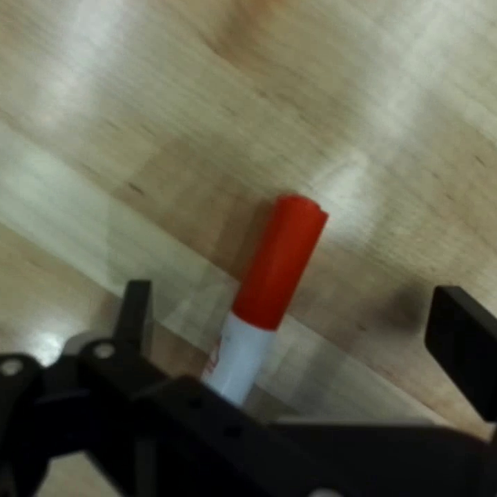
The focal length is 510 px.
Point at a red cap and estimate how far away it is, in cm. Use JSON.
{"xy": [293, 230], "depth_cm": 15.2}
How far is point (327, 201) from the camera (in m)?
0.160
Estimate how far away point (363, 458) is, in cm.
8.6
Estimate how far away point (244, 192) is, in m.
0.160
